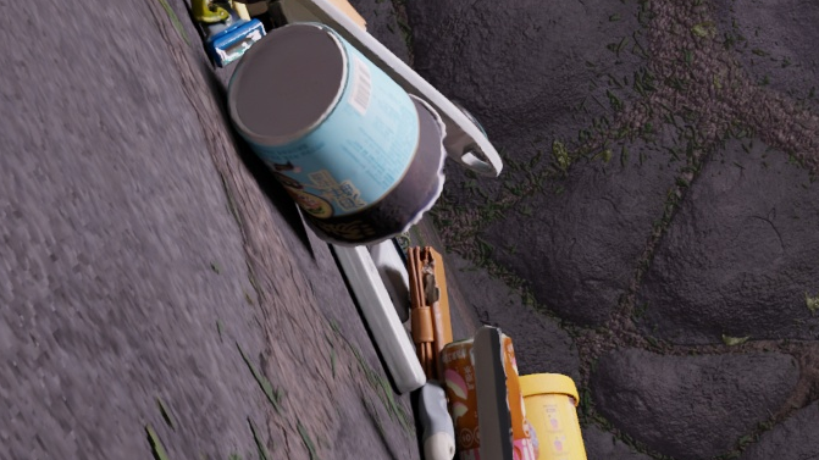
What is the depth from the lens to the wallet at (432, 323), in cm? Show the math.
Edge pixels: (427, 245), (435, 380)
True size across the view ≈ 11.5 cm
Size in pixels = √((435 − 427)² + (380 − 245)²) = 135 px
Focal length ≈ 1120 px
Depth = focal length × true size ÷ size in pixels = 1120 × 11.5 ÷ 135 = 95.4 cm
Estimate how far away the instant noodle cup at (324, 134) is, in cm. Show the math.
Edge pixels: (268, 31), (415, 224)
True size across the view ≈ 14.6 cm
Size in pixels = √((415 − 268)² + (224 − 31)²) = 243 px
Depth = focal length × true size ÷ size in pixels = 1120 × 14.6 ÷ 243 = 67.3 cm
